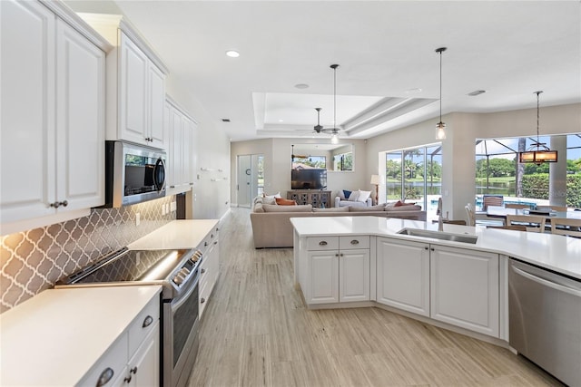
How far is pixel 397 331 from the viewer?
256cm

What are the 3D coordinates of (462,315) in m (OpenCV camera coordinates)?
(1.56, 1.11, 2.42)

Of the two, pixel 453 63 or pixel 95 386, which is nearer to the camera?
pixel 95 386

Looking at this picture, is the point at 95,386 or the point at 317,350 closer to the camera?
the point at 95,386

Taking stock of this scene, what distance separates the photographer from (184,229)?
9.93 ft

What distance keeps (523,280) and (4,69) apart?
3231 millimetres

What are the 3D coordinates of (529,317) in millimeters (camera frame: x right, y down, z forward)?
(1828, 950, 2041)

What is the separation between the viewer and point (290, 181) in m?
10.1

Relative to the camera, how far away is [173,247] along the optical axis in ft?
7.51

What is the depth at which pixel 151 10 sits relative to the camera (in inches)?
90.6

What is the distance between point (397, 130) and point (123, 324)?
848 centimetres

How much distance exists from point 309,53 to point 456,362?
332 centimetres

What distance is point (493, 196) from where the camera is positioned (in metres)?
6.09

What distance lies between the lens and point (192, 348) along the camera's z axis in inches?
79.4

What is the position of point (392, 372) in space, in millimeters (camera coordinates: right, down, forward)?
(775, 1364, 2027)

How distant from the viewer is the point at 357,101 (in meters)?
6.36

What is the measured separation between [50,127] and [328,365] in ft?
7.64

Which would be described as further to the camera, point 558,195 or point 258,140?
point 258,140

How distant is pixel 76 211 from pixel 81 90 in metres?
0.63

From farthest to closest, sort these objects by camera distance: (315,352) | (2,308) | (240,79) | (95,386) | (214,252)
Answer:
(240,79)
(214,252)
(315,352)
(2,308)
(95,386)

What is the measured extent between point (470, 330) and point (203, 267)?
2.58m

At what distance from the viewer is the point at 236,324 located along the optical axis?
2.66 metres

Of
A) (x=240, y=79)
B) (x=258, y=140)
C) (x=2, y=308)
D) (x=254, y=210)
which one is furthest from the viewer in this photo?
(x=258, y=140)
